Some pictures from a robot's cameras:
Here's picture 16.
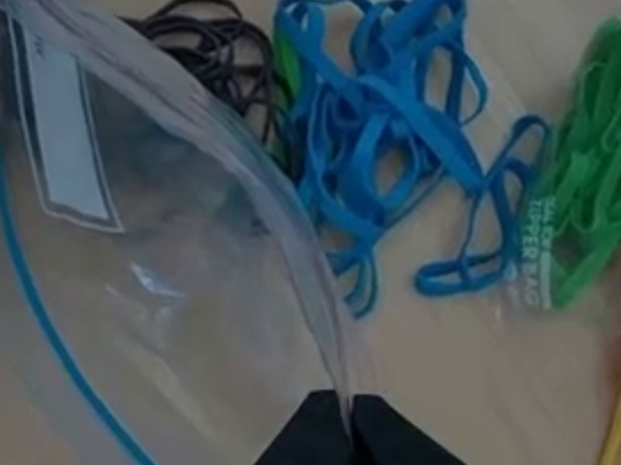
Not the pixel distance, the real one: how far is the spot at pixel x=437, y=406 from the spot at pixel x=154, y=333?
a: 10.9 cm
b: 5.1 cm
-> a
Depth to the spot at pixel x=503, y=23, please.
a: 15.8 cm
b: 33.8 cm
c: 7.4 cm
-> b
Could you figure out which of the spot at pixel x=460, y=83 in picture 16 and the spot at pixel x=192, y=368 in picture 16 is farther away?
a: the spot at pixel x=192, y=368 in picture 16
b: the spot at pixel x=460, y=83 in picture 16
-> b
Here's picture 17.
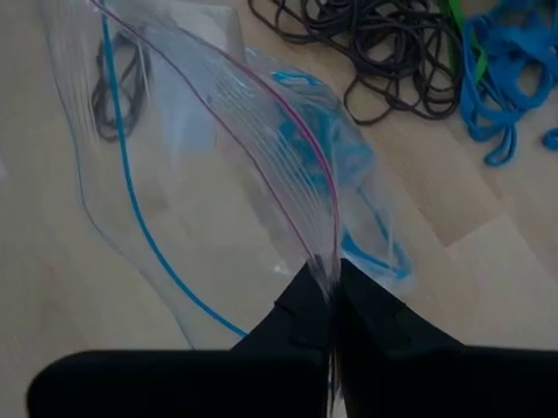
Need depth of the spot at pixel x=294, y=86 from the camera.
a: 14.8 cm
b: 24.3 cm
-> b
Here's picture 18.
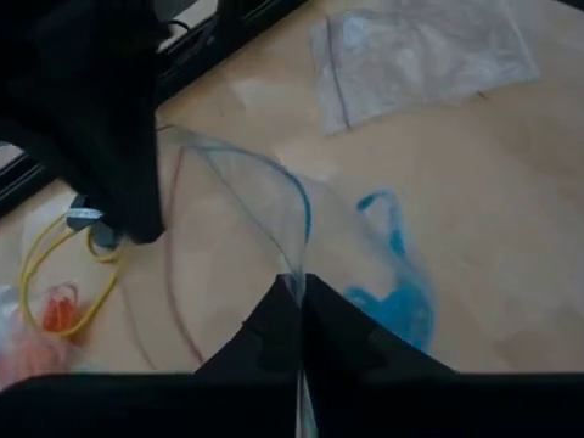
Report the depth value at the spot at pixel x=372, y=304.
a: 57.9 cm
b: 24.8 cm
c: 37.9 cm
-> b
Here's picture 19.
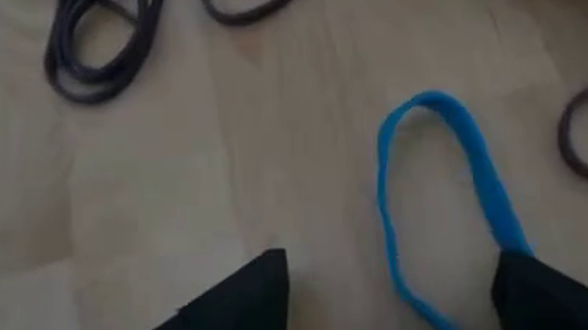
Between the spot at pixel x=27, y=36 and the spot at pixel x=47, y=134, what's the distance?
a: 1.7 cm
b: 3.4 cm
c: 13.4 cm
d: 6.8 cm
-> b
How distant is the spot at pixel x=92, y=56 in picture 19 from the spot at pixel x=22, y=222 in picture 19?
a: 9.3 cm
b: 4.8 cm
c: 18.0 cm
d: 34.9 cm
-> b
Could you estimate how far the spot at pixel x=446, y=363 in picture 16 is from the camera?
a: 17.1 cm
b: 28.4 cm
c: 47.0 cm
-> b
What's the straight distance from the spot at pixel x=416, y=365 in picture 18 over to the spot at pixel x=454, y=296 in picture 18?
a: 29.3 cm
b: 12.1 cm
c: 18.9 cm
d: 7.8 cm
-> c
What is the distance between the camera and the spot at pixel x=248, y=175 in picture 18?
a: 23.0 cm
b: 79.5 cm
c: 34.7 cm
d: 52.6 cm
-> c
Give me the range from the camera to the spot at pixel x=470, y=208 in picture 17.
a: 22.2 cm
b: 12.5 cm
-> a
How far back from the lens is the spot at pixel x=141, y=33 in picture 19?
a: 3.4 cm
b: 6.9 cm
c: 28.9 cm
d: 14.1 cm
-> d
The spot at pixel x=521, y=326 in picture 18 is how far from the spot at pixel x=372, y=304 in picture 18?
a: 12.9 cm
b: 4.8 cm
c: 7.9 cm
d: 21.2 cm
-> c
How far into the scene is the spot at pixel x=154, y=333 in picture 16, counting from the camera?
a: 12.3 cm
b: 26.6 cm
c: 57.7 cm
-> b
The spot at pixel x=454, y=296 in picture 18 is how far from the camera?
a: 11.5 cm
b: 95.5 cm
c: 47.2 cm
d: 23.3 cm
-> d
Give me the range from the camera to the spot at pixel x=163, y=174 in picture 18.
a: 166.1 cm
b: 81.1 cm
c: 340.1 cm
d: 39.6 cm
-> d
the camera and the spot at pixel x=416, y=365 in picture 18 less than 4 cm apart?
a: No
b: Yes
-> a
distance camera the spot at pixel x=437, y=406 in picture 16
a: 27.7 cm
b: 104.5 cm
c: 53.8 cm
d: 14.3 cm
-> a
